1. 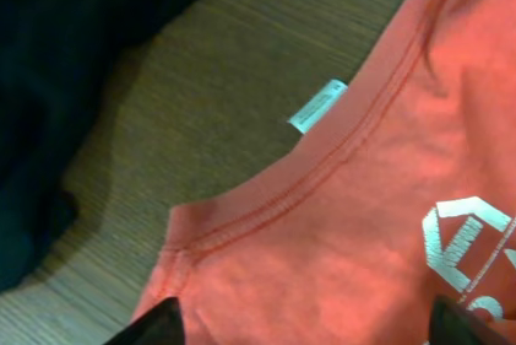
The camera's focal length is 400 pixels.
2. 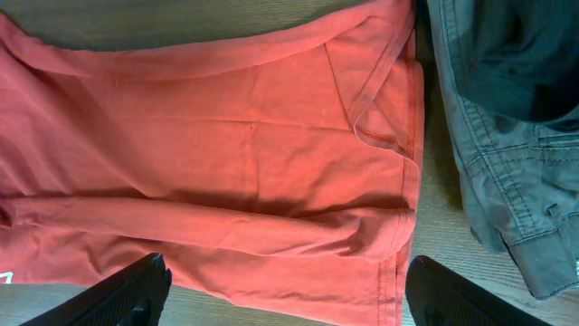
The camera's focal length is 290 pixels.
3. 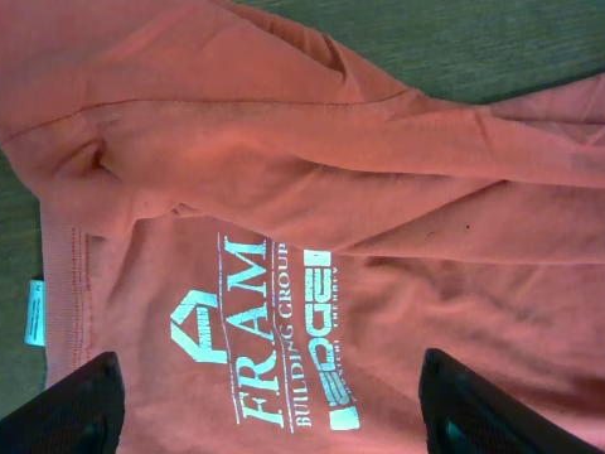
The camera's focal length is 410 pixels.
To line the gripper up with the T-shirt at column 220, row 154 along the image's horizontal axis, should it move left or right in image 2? left
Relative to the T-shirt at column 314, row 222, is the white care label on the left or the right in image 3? left
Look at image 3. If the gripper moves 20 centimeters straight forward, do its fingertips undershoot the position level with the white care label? No.
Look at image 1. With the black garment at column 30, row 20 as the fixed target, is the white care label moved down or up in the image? up
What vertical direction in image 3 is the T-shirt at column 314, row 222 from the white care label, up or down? up
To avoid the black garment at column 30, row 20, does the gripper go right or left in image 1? right
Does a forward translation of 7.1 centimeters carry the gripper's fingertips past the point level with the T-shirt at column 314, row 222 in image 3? No.
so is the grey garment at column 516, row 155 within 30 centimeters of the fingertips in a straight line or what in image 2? Yes.
